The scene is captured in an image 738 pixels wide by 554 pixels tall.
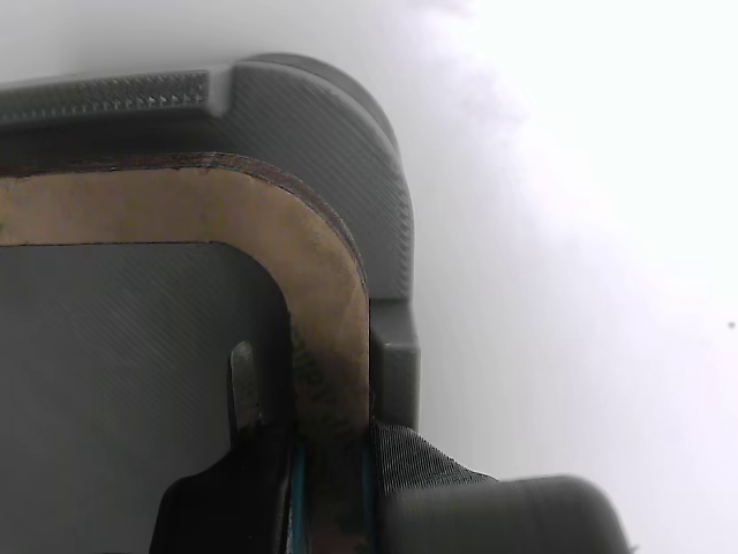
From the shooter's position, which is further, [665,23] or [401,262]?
[665,23]

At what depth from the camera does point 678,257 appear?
204 mm

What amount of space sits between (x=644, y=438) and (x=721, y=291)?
0.049 metres

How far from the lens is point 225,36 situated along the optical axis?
182 mm

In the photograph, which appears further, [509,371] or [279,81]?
[509,371]

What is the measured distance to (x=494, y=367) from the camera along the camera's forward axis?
21.2cm

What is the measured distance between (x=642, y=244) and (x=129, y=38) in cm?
14.4

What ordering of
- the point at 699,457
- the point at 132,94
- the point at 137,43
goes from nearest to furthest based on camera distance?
the point at 132,94 < the point at 137,43 < the point at 699,457

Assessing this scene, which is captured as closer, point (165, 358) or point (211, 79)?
point (211, 79)

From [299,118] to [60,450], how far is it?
89 millimetres

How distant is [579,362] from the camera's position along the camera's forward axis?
0.213 meters

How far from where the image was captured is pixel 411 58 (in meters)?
0.186

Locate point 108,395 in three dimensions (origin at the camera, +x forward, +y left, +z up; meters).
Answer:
(0.154, 0.056, -0.021)

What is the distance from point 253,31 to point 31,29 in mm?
61

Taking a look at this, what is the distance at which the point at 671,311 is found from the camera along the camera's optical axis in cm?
20.9

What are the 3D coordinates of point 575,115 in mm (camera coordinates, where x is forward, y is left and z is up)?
(191, -49, 45)

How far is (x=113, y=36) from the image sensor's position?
18.0 cm

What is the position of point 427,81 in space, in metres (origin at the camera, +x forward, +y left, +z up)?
(0.187, -0.011, 0.052)

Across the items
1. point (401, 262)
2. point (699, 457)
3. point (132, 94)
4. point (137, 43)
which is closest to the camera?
point (132, 94)

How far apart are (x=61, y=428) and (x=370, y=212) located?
3.21 inches

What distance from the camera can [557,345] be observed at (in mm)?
211

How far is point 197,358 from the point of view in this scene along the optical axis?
0.496ft

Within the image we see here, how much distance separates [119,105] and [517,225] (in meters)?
0.114
